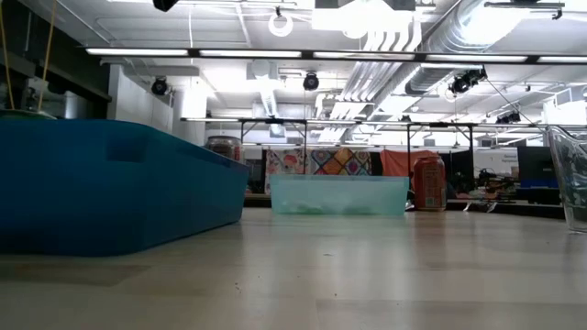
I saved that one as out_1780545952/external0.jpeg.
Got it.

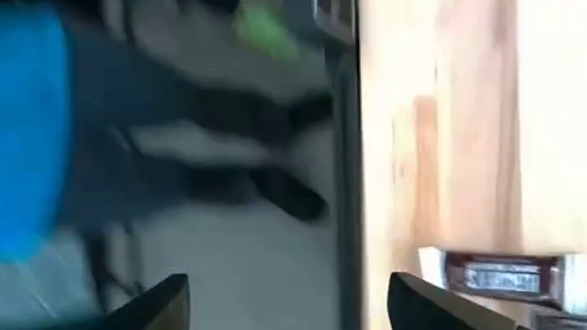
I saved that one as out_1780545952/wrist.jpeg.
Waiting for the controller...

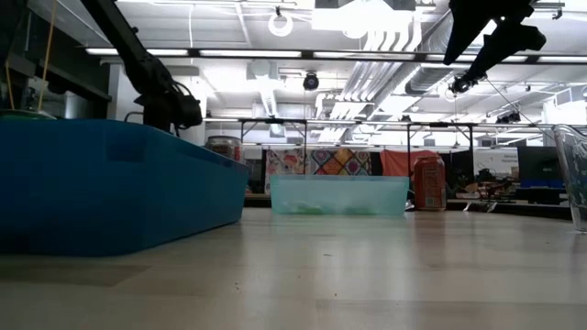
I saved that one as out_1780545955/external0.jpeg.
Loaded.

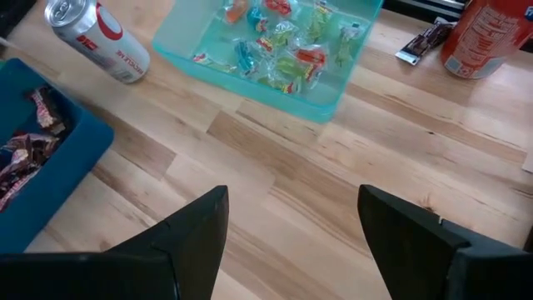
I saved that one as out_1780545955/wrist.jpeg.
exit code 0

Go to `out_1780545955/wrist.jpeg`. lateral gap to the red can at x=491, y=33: right by 20.0 cm
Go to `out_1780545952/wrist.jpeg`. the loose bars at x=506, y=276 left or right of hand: right
